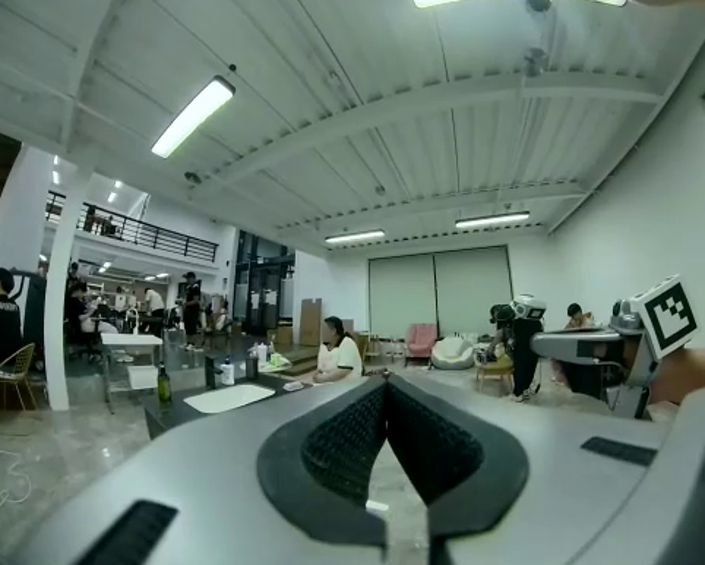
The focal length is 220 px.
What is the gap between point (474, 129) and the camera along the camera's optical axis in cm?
165.1

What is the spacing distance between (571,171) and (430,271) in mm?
3522

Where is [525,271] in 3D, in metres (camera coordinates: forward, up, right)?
(3.987, 0.192, 3.787)

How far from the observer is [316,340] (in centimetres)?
587.4

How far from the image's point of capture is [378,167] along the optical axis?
244.0 centimetres

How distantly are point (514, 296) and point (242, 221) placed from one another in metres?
5.652

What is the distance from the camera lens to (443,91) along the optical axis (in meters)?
1.229

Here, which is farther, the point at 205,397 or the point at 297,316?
the point at 297,316

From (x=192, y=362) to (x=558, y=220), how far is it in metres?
7.050

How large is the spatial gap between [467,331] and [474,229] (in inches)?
92.04

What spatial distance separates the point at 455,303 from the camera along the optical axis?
4730 millimetres

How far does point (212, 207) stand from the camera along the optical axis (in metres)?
3.164

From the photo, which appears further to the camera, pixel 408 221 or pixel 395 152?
pixel 408 221

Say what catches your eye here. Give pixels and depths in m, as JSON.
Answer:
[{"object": "cabinet", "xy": [227, 395], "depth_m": 1.050}]

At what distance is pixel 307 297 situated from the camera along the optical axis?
6.178m

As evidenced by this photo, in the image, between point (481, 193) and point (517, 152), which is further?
point (481, 193)

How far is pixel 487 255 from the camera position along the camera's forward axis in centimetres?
447.3

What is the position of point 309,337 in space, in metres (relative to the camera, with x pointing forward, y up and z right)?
(5.952, -1.482, -1.175)
